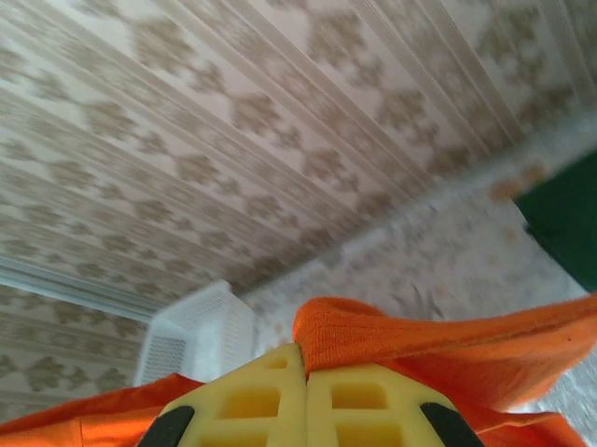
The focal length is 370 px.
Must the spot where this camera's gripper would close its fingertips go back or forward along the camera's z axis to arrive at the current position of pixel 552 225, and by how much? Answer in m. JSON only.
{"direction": "forward", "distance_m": 0.282}

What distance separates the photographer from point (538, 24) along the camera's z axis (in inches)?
15.66

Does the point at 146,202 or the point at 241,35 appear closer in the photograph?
the point at 241,35

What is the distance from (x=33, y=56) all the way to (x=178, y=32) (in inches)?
6.80

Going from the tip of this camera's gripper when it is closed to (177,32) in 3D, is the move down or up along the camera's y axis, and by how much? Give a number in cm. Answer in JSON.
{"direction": "up", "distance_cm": 24.5}

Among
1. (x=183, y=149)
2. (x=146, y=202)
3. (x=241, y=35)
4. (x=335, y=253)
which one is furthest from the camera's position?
(x=335, y=253)

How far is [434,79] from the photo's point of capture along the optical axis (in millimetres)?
449

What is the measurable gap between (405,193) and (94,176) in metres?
0.50

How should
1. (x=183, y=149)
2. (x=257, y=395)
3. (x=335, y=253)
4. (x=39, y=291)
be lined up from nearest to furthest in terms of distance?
(x=257, y=395)
(x=183, y=149)
(x=335, y=253)
(x=39, y=291)

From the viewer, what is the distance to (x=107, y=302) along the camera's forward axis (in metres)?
0.87

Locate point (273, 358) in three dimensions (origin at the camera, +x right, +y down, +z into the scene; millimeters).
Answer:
(-6, 30, 81)

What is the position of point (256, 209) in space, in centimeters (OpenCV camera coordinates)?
(-7.8, -2.3, 64.5)

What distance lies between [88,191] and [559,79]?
702 mm

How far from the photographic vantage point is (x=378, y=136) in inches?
20.48

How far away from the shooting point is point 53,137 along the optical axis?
0.50 metres

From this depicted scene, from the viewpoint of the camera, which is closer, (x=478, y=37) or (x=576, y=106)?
(x=478, y=37)

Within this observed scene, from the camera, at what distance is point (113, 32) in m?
0.39

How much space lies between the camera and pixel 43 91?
44.5cm

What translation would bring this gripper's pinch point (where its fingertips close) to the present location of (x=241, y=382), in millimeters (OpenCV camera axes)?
(-13, -4, -22)

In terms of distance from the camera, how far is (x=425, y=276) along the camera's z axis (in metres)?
0.54

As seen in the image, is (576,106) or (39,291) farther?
(39,291)

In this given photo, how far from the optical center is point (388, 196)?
62.5 centimetres

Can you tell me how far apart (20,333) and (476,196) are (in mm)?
893

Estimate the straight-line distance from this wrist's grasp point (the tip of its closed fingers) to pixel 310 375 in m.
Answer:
0.02

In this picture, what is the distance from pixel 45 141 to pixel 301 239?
44.7cm

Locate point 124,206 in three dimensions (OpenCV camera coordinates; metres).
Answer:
(-0.306, -0.029, 0.627)

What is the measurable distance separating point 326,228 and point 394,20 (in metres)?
0.38
